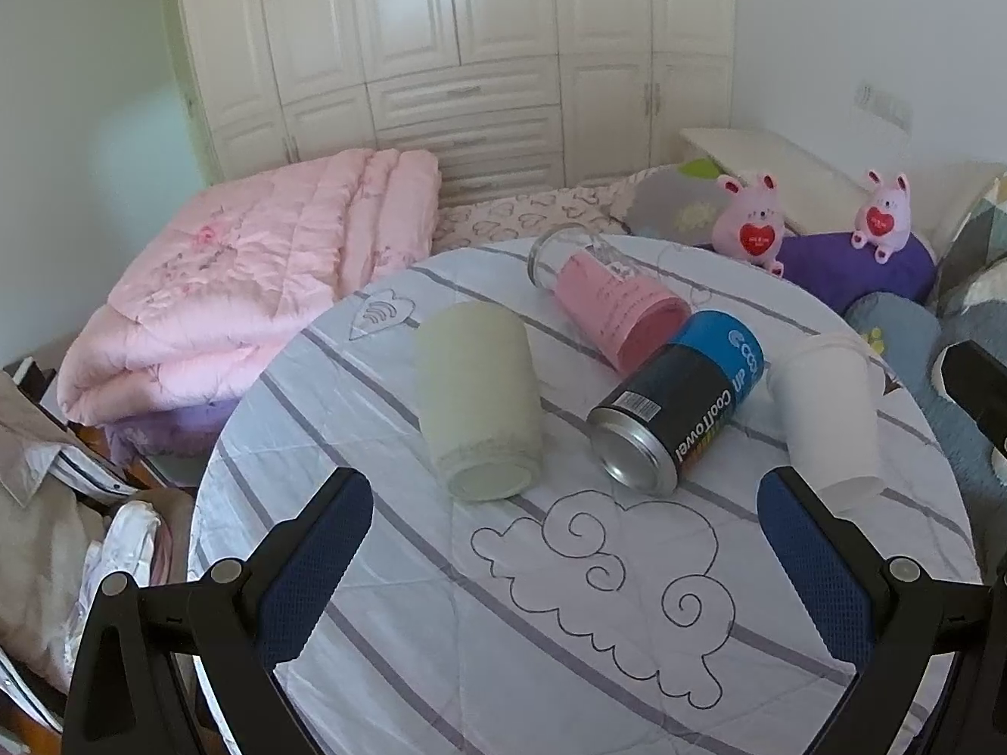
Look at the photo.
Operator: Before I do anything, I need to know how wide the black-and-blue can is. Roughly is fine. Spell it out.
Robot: fifty-eight millimetres
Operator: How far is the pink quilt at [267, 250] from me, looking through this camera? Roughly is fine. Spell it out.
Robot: eight hundred sixty-five millimetres
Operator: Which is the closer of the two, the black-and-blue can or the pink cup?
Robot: the black-and-blue can
